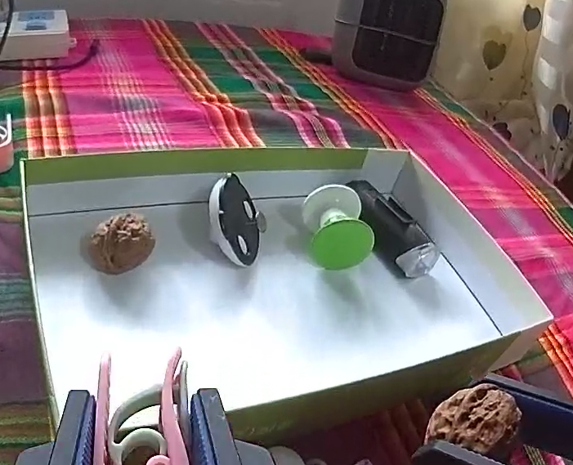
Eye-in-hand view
> please estimate depth for point x=363, y=336
Use cm.
23.5
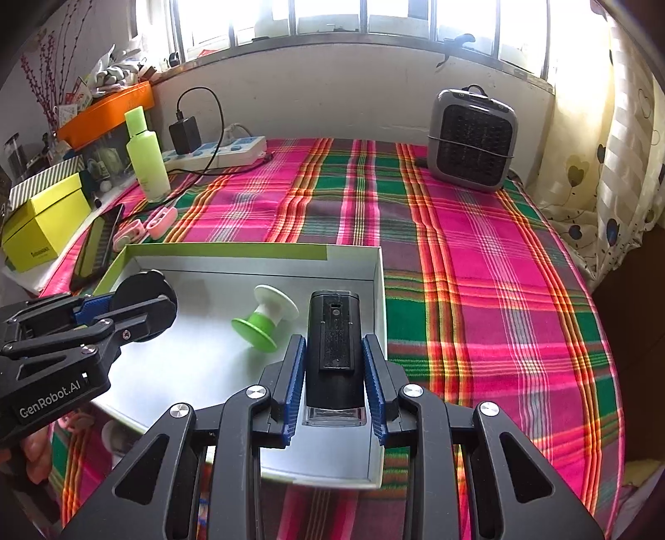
> please estimate depth for point x=418, y=94
Use cm.
38.9
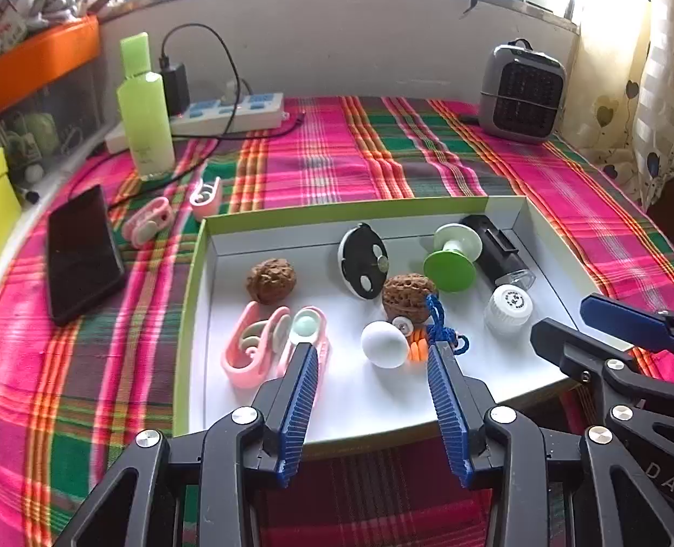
> please estimate depth for point x=642, y=325
Use cm.
10.8
